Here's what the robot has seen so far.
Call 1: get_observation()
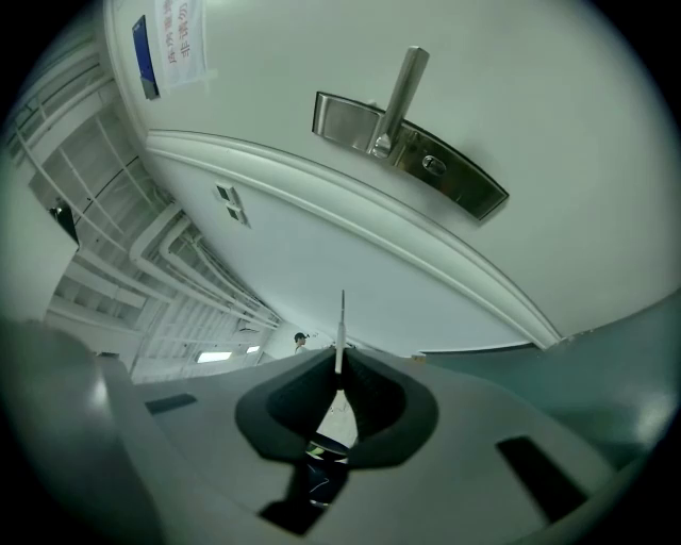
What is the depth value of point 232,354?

278.0 centimetres

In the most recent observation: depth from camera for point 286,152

26.6 centimetres

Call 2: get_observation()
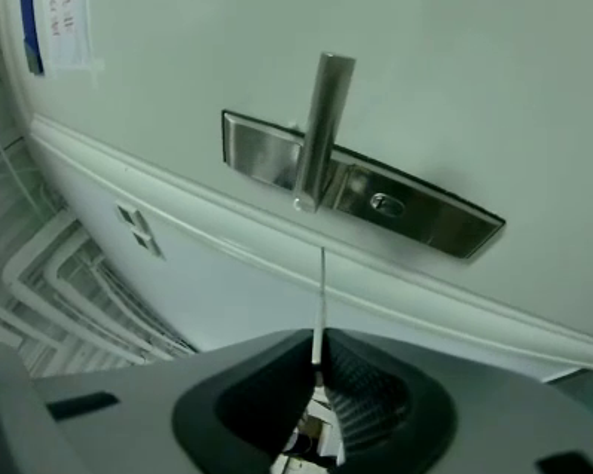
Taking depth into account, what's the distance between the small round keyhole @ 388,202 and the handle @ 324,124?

11.3 centimetres

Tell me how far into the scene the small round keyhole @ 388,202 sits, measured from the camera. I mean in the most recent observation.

20.5 centimetres

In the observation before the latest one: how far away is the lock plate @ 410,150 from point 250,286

231.9 centimetres

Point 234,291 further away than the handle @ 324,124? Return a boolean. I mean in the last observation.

true

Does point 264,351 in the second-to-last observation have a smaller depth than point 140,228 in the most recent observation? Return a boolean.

false

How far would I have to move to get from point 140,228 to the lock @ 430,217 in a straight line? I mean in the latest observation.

62.8 centimetres

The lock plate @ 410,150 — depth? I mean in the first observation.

18.1 centimetres

